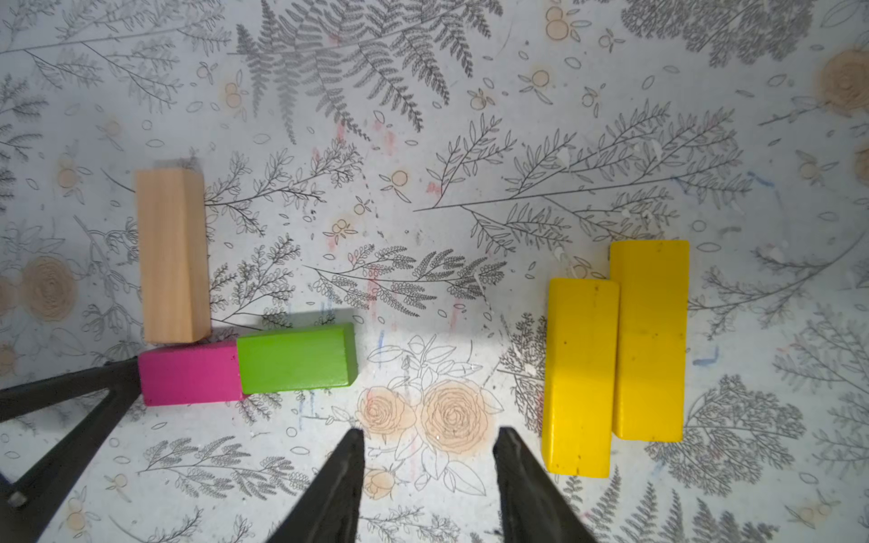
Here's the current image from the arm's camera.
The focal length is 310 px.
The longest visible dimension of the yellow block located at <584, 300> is 0.091 m.
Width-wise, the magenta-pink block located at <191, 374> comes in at 0.029 m.
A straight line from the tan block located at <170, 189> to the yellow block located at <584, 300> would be 0.226 m long.
